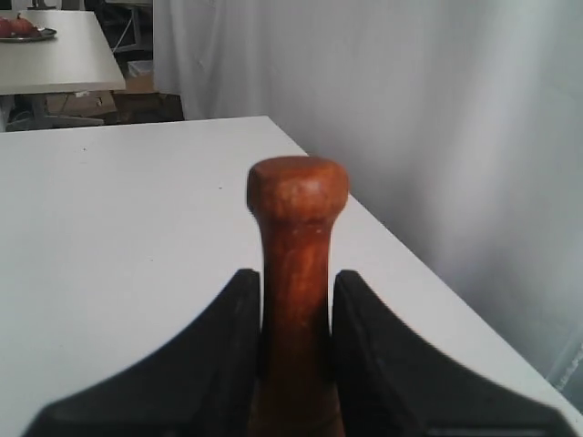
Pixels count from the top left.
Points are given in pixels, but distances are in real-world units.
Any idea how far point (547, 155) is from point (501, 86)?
about 0.102m
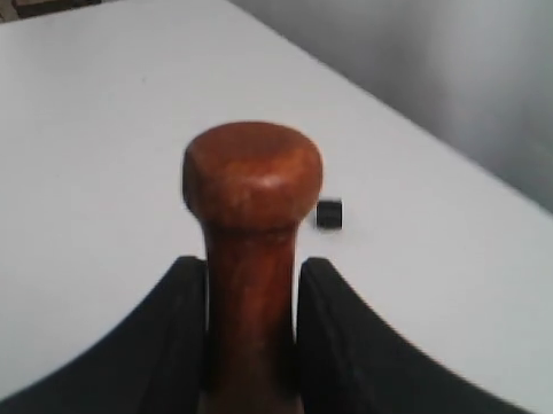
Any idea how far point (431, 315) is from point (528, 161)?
about 0.264m
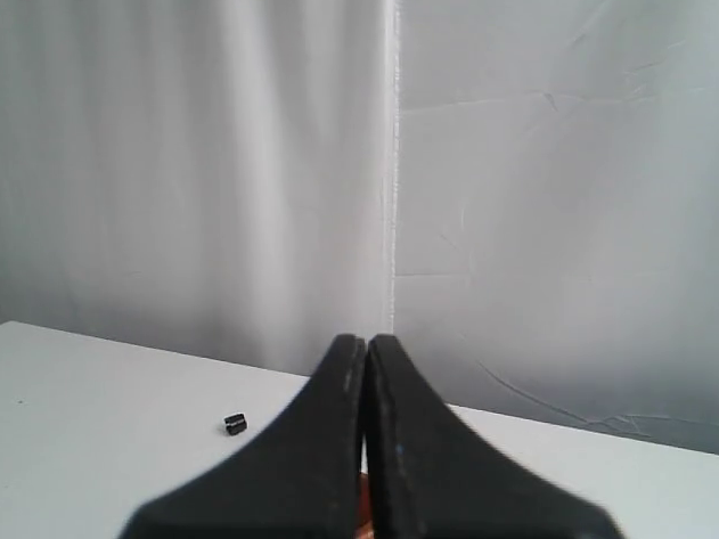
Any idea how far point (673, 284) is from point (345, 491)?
about 0.762m
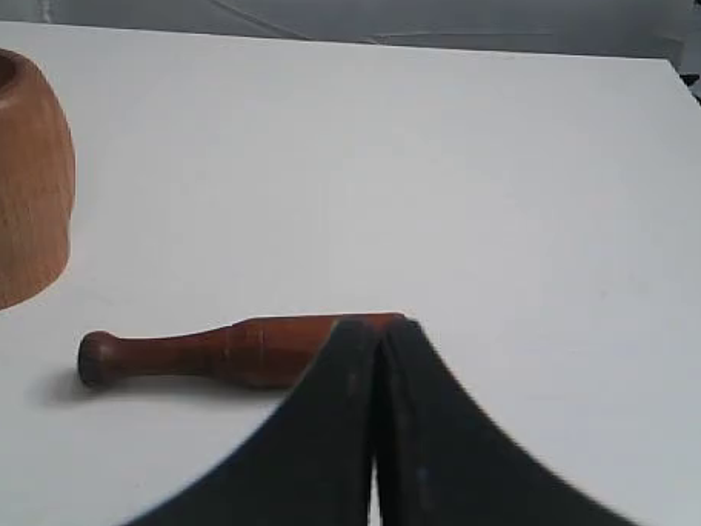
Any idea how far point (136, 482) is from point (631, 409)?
about 0.220m
